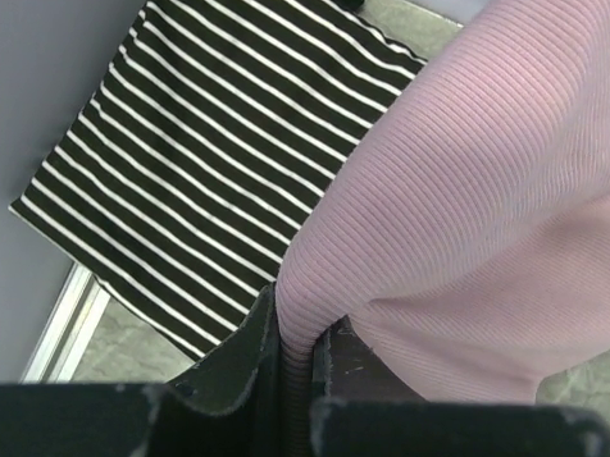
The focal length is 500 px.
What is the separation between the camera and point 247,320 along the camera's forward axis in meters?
0.111

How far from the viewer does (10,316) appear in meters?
0.291

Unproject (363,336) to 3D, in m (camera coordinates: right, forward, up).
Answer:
(0.017, 0.143, -0.031)

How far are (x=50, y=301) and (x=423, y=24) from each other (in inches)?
10.12

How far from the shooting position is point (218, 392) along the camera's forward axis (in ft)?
0.243

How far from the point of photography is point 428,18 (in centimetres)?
24.7

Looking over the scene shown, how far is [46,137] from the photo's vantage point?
0.255 metres

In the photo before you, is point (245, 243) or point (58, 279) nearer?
point (245, 243)

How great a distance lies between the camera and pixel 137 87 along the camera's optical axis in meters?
0.260

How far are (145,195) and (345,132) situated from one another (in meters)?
0.104

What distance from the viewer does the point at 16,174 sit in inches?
9.79

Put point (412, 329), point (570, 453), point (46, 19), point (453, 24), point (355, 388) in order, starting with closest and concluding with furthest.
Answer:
point (570, 453) → point (355, 388) → point (412, 329) → point (46, 19) → point (453, 24)

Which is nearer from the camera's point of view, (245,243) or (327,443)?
(327,443)

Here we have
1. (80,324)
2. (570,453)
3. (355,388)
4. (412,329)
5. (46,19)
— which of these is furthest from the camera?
(80,324)

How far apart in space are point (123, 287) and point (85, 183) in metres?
0.058

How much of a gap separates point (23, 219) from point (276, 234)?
0.428 ft

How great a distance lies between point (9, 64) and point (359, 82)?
0.496 feet

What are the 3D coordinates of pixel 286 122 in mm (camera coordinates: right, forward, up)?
(-9, 242, 51)

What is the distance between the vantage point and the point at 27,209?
10.05 inches

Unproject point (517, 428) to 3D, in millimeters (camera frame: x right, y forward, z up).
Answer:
(14, 31, -13)

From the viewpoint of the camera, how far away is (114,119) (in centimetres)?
26.0

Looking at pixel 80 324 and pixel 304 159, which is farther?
pixel 80 324
